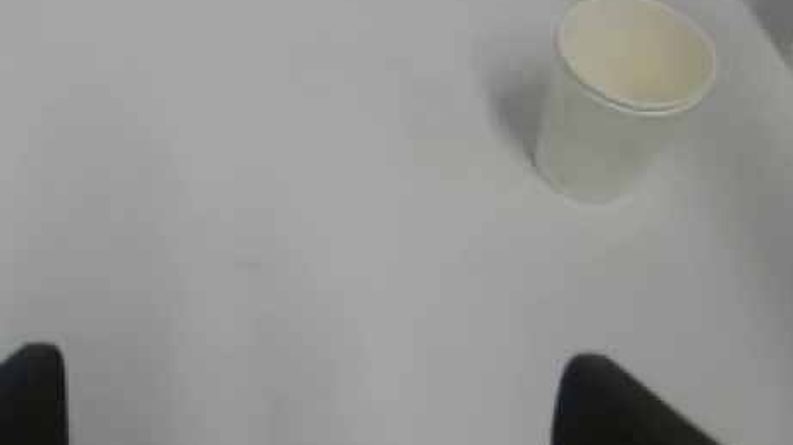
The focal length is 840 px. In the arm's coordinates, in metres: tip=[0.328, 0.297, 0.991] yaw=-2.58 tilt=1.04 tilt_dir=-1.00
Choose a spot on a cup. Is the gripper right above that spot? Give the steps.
Cup: at (633, 69)
Spot straight below the gripper: below the image
Gap right in the image ≈ 0.148 m
Gap up in the image ≈ 0.234 m
Image right, in the arm's axes = (cos(yaw), sin(yaw)) = (cos(-2.58), sin(-2.58)) = (-0.846, -0.533)
Image up, in the arm's axes = (-sin(yaw), cos(yaw)) = (0.533, -0.846)
Move = gap right × image right + gap up × image up = 0.148 × (-0.846, -0.533) + 0.234 × (0.533, -0.846) = (0.000, -0.277) m
New position = tip + move = (0.328, 0.297) + (0.000, -0.277) = (0.328, 0.020) m
Distance to move = √(0.000² + (-0.277)²) = 0.277 m
Lined up (within 0.02 m)? 0.277 ≥ 0.02, so no
